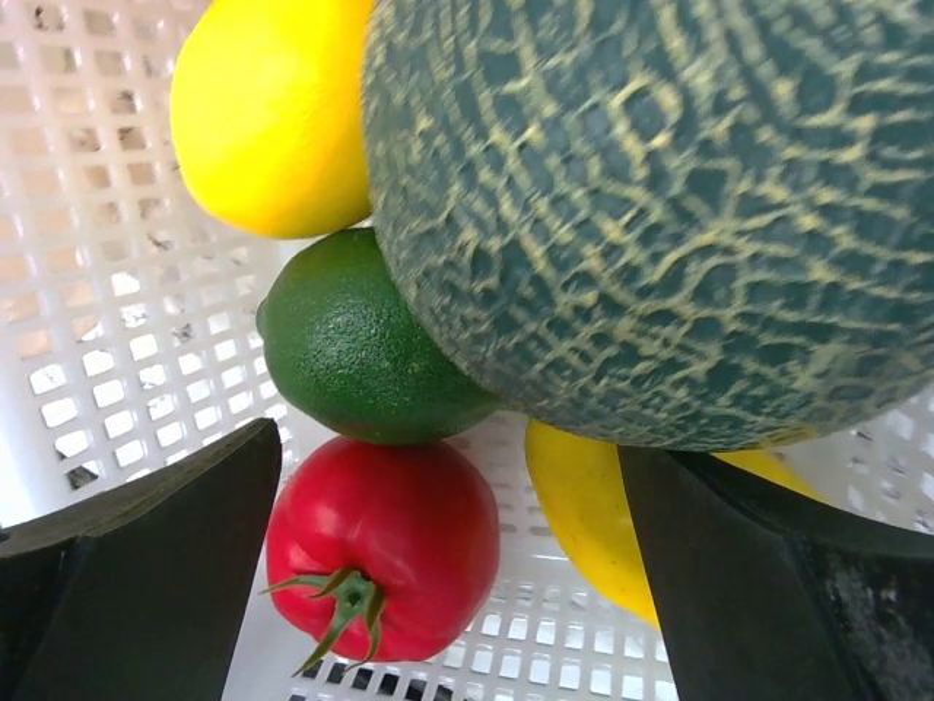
Prompt: how far do the fingers have to go forward to get to the lemon near column 278, row 117
Response: Looks like 4.3 cm.

Prompt: Point to the netted melon, then give the depth in centimeters.
Response: column 657, row 219, 5.9 cm

